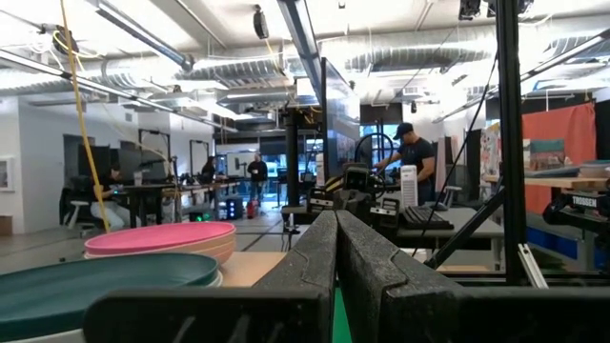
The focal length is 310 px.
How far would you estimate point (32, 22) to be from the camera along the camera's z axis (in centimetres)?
355.2

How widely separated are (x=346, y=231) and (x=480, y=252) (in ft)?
3.599

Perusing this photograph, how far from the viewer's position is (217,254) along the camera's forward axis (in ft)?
1.324

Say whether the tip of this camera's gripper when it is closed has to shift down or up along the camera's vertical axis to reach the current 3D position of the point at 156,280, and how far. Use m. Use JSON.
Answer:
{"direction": "down", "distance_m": 0.090}

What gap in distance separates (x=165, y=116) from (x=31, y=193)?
2.432m

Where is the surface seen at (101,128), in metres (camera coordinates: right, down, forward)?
(-3.658, -0.822, 5.430)

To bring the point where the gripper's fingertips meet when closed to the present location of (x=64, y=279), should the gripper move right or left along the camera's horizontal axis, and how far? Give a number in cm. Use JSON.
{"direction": "left", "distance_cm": 24.8}

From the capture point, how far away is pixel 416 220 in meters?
1.087

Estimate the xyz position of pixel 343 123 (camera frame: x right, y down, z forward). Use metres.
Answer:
(0.154, -0.219, 1.324)

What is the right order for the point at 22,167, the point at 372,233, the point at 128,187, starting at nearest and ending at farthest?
the point at 372,233, the point at 128,187, the point at 22,167

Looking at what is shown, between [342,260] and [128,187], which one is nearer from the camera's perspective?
[342,260]

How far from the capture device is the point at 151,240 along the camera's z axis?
42.0 cm

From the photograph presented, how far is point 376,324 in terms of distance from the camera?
0.207 ft

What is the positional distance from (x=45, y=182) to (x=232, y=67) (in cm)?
387.7

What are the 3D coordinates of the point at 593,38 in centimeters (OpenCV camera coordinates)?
(322.5, -153.4, 345.6)

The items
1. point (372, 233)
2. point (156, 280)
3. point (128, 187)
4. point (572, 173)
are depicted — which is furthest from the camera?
point (128, 187)

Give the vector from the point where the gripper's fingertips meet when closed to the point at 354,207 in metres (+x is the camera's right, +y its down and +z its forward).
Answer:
(0.076, 0.042, 0.463)

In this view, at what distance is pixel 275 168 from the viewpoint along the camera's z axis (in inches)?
214.47

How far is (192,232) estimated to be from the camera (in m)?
0.469

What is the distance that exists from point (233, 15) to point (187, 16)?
0.548 m

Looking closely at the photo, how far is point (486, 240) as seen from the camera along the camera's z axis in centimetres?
100.2

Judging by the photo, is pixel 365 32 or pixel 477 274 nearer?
pixel 477 274

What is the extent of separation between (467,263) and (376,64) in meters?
3.575

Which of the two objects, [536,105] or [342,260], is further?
[536,105]

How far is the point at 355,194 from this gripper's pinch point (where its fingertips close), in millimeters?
521

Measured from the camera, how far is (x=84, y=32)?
12.161 feet

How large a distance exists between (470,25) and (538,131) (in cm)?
156.5
